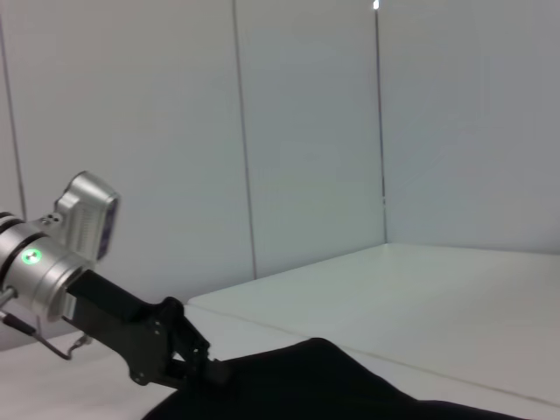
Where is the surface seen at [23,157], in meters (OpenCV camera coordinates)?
(-0.395, -0.081, 0.806)

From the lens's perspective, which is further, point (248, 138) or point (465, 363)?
point (248, 138)

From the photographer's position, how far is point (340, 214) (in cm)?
122.7

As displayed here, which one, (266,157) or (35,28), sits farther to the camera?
(266,157)

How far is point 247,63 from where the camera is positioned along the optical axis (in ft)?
3.439

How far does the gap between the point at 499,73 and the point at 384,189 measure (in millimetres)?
374

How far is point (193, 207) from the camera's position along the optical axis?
98.6 centimetres

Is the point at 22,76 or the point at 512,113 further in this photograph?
the point at 512,113

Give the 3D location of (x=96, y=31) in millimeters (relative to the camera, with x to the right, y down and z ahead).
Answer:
(-305, -291, 863)

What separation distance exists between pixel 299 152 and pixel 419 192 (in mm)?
318

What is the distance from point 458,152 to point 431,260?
0.833ft

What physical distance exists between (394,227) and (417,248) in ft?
0.324

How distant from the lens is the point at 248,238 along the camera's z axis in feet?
3.499

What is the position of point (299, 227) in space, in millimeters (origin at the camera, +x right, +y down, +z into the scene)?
(31, 37, 1151)

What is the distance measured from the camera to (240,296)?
0.929 meters

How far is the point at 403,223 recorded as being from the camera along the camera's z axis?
1.295m

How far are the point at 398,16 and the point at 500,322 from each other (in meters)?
0.815

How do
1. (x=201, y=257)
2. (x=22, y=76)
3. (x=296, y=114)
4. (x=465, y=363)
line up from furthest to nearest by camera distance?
(x=296, y=114)
(x=201, y=257)
(x=22, y=76)
(x=465, y=363)

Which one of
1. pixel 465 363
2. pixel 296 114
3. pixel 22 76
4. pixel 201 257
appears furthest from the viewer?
pixel 296 114

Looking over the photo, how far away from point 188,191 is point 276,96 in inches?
11.09

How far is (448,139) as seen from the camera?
1.185 meters

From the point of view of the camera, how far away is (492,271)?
95.9cm

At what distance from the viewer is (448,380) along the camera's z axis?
0.519 meters
